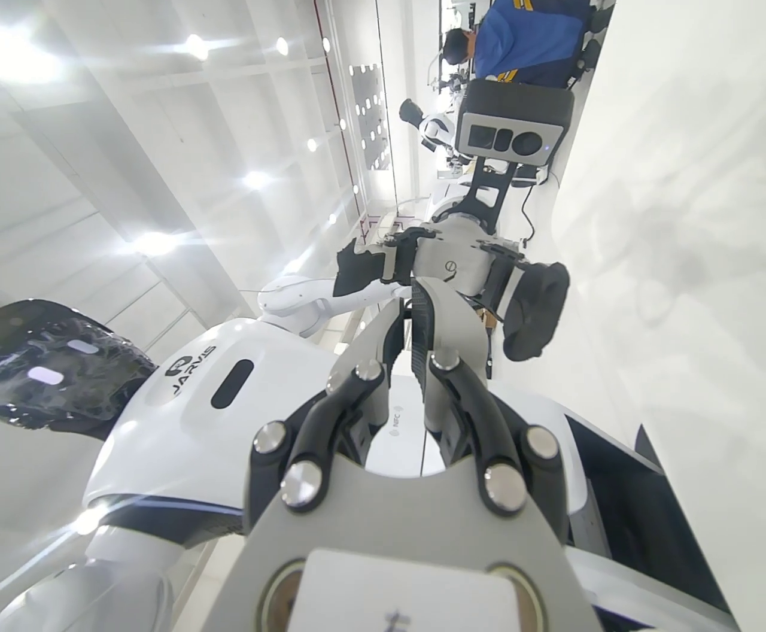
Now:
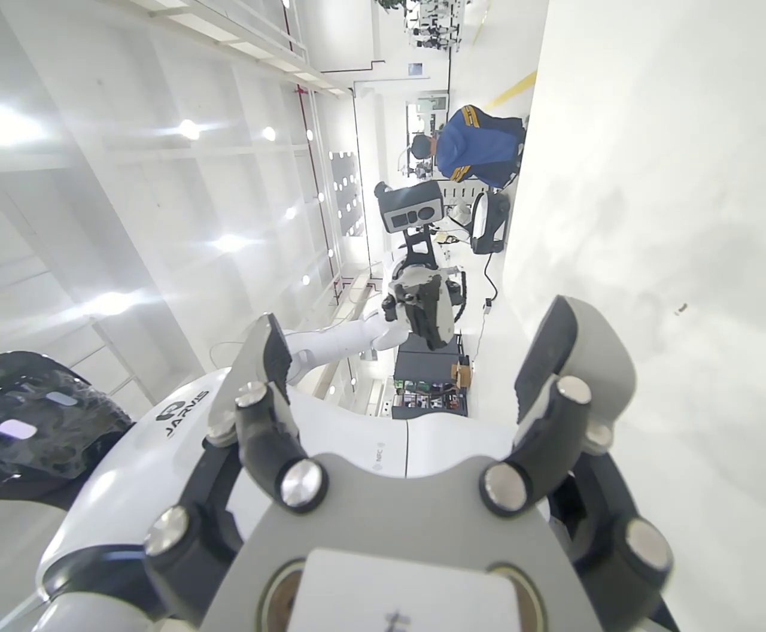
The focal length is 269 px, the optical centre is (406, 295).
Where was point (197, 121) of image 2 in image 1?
[204, 37]
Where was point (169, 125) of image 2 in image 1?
[176, 40]
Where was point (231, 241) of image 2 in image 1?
[256, 178]
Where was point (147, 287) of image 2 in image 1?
[187, 228]
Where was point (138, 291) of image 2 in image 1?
[180, 232]
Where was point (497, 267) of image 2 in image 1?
[537, 202]
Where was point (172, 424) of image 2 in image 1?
[179, 381]
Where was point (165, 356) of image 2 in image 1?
[213, 292]
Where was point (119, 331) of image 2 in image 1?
[170, 270]
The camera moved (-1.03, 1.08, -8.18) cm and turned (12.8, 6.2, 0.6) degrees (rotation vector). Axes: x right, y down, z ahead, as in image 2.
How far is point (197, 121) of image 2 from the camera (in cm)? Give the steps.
Match in image 1: (204, 37)
Lens distortion: small
Without the rotation = (204, 37) rotated by (-12.8, -6.2, -0.6) degrees = (192, 120)
Parallax in x = 192 - 197 = -5 px, too small to triangulate
Estimated depth: about 418.2 cm
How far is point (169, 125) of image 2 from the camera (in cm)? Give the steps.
Match in image 1: (176, 40)
Lens distortion: small
Without the rotation = (176, 40) rotated by (-12.8, -6.2, -0.6) degrees = (164, 121)
Parallax in x = 164 - 169 = -5 px, too small to triangulate
Estimated depth: about 385.3 cm
